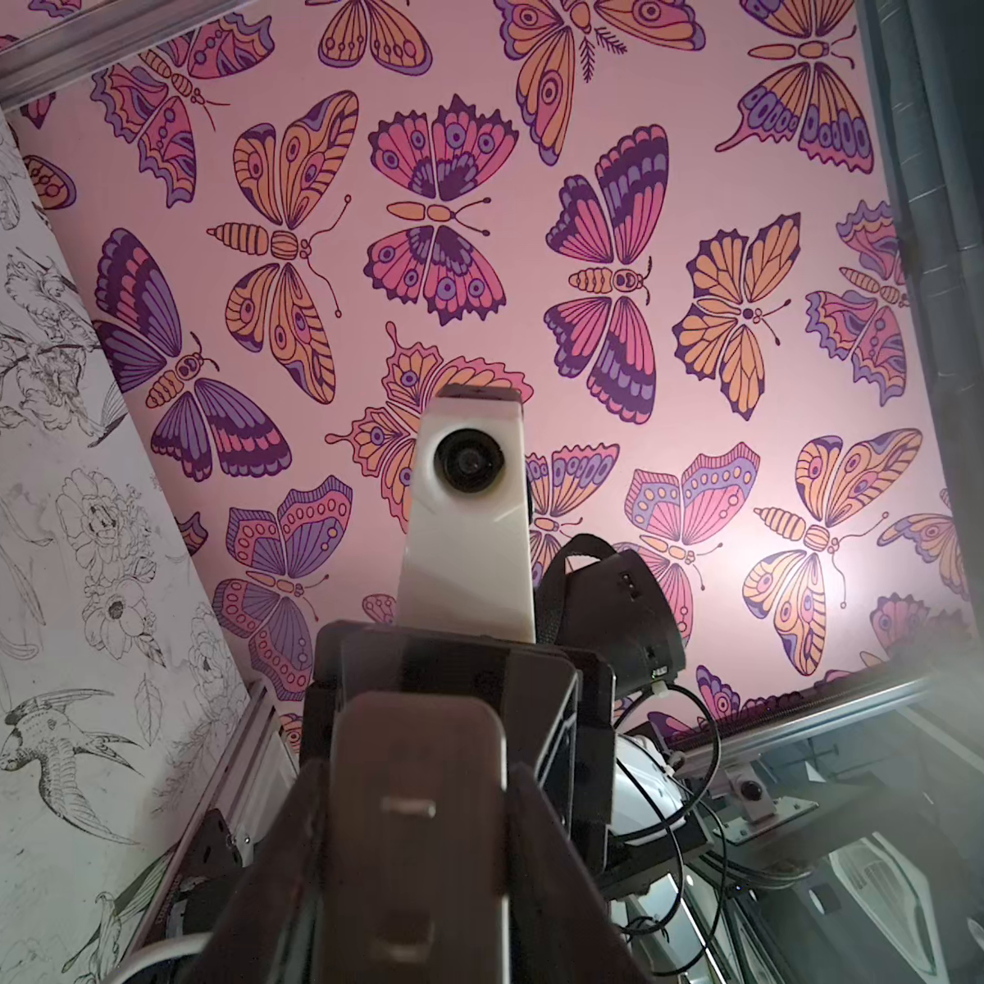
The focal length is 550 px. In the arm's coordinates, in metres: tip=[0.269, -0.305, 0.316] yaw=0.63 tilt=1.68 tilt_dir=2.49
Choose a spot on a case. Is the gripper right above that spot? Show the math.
Case: at (424, 766)
Going straight down, the gripper lands: left of the picture
Error right in the picture ≈ -0.012 m, after correcting for the viewing angle (in raw pixels, the point is right of the landing spot)
Error up in the picture ≈ -0.013 m
Picture right, in the arm's axes = (cos(yaw), sin(yaw)) = (cos(0.63), sin(0.63)) = (0.808, 0.589)
Picture up, in the arm's axes = (-sin(yaw), cos(yaw)) = (-0.589, 0.808)
Move = error right × picture right + error up × picture up = -0.012 × (0.808, 0.589) + (-0.013) × (-0.589, 0.808) = (-0.002, -0.018) m
Goal = tip + move = (0.269, -0.305) + (-0.002, -0.018) = (0.267, -0.323) m
Distance to move = √((-0.002)² + (-0.018)²) = 0.018 m
Lined up (within 0.02 m)? 0.018 < 0.02, so yes
